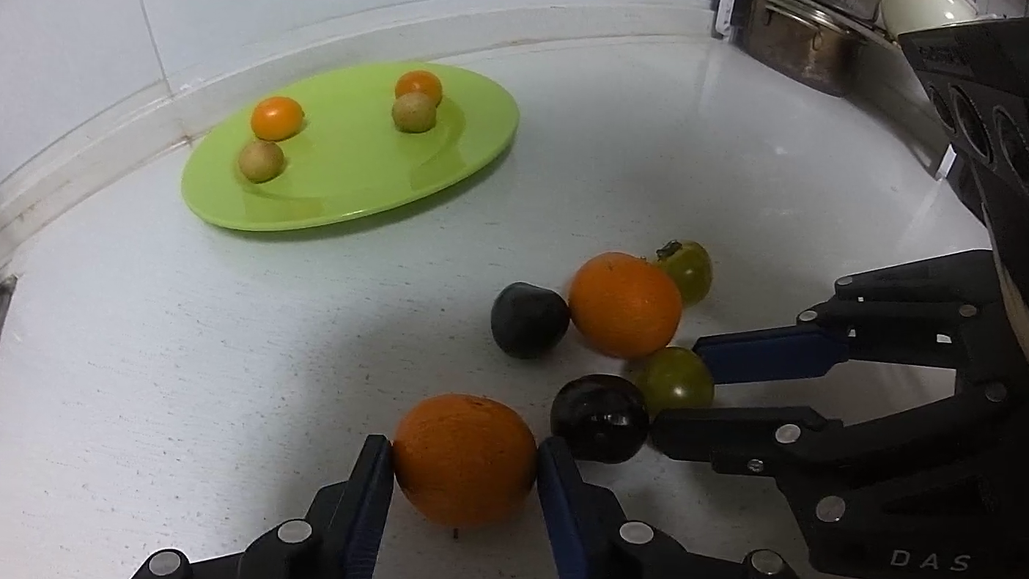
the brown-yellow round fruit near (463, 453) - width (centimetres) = 3.6
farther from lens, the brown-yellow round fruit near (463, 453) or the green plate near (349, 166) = green plate
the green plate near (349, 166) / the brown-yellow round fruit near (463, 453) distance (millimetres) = 200
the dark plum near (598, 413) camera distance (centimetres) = 12.4
